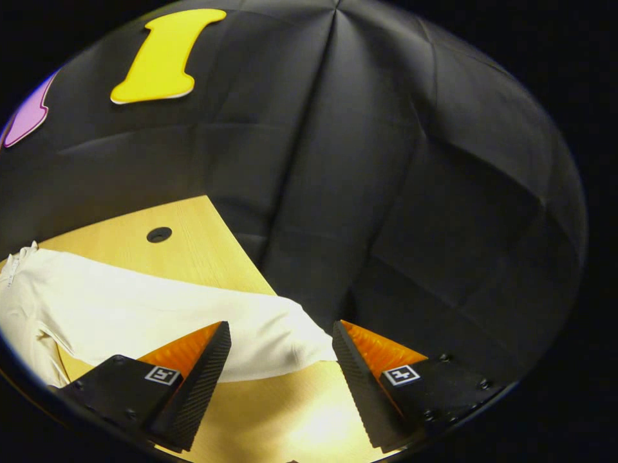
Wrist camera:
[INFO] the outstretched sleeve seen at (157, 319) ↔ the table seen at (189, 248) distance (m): 0.16
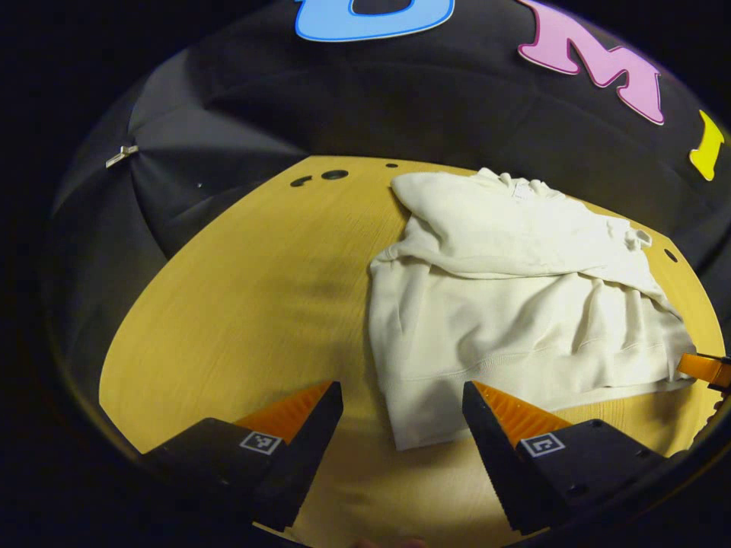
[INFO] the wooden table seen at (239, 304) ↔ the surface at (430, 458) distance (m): 0.24
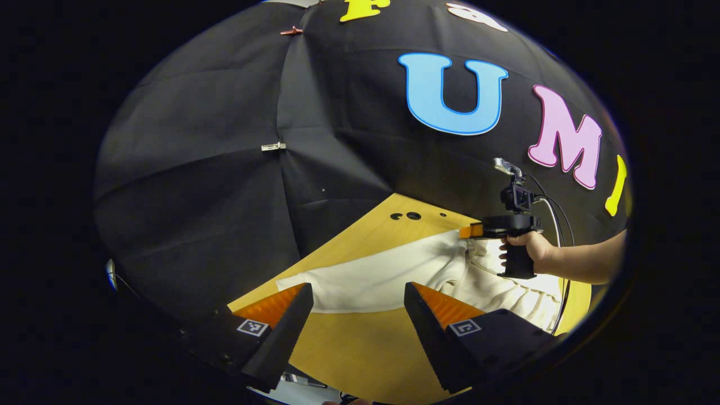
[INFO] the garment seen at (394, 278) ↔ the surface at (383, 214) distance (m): 0.29
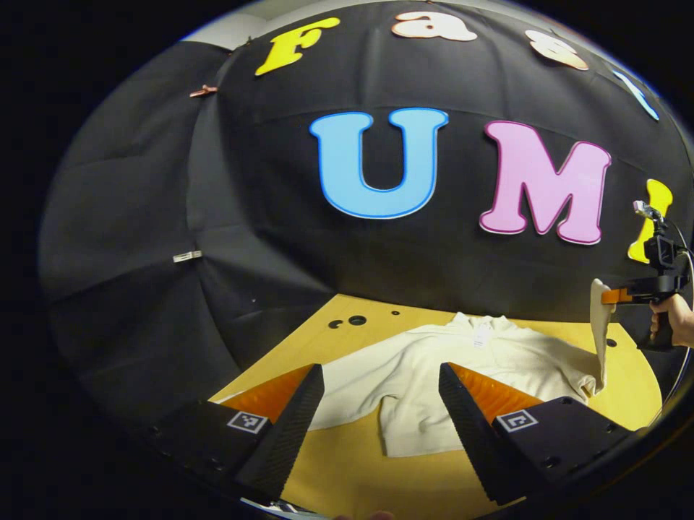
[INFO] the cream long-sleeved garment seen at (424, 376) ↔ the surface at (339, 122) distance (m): 0.68
